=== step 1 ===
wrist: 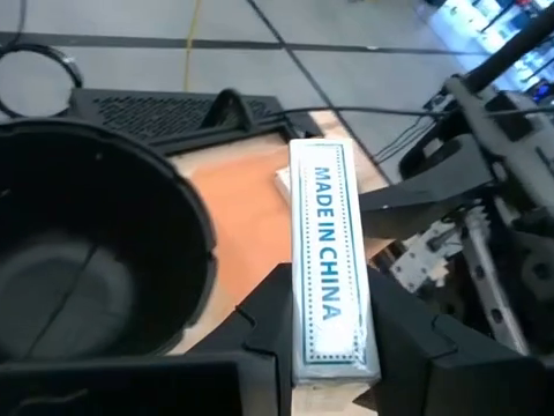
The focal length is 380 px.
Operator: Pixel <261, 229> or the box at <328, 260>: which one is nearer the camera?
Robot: box at <328, 260>
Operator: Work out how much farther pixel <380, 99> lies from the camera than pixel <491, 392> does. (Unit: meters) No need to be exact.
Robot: 2.88
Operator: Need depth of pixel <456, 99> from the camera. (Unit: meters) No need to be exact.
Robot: 0.83
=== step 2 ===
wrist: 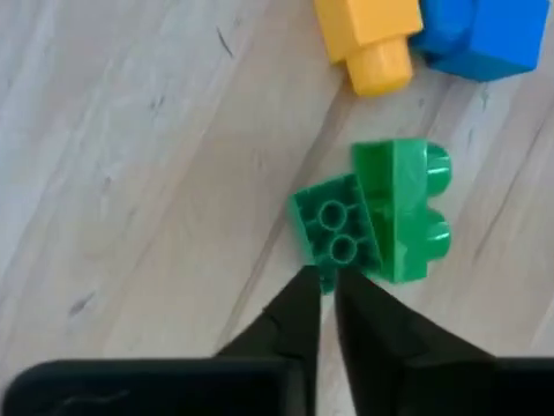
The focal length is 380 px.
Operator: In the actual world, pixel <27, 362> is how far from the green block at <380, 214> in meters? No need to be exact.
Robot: 0.16
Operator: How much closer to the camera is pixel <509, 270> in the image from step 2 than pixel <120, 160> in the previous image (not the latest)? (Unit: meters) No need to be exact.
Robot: 0.08
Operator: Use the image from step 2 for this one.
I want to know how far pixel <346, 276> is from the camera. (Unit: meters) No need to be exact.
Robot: 0.09
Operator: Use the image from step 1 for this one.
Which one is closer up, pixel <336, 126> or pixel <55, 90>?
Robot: pixel <336, 126>
